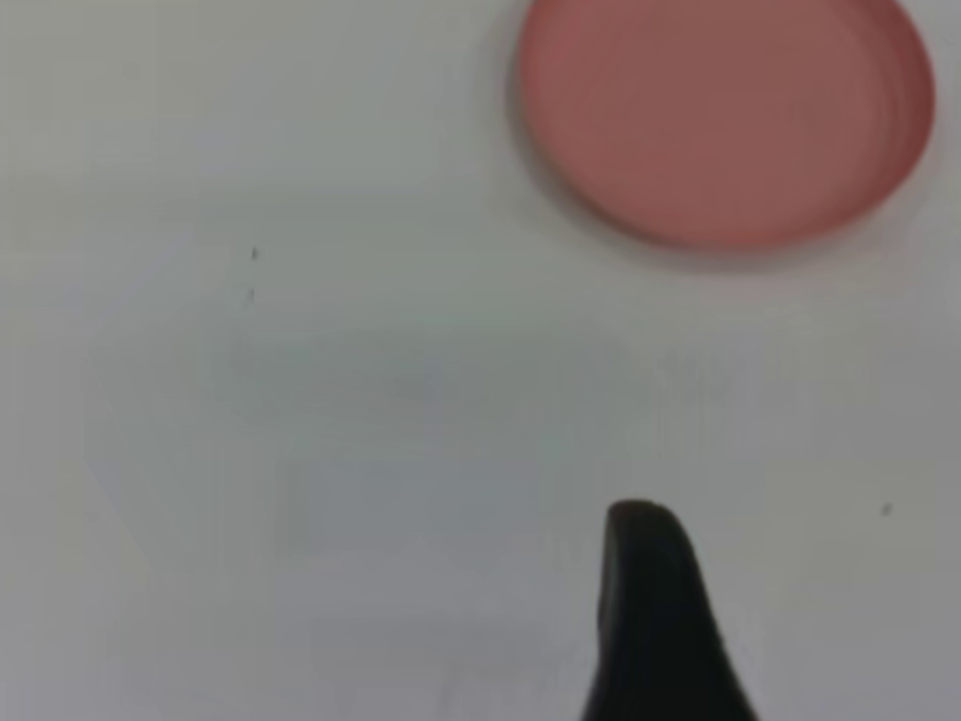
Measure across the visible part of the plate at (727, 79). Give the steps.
True span: about 20.4 cm
Opposite edges: (518, 66), (935, 100)
Apparent span = sqrt((935 - 518)^2 + (100 - 66)^2) = 418 px
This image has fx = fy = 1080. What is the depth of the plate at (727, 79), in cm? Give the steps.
Distance from the camera = focal length * true span / apparent span = 1080 * 20.4 / 418 = 52.7 cm
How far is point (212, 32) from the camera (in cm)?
55.6
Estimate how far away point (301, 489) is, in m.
0.458
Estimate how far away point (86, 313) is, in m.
0.490
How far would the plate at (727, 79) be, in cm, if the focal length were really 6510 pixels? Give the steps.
Distance from the camera = focal length * true span / apparent span = 6510 * 20.4 / 418 = 317.7 cm
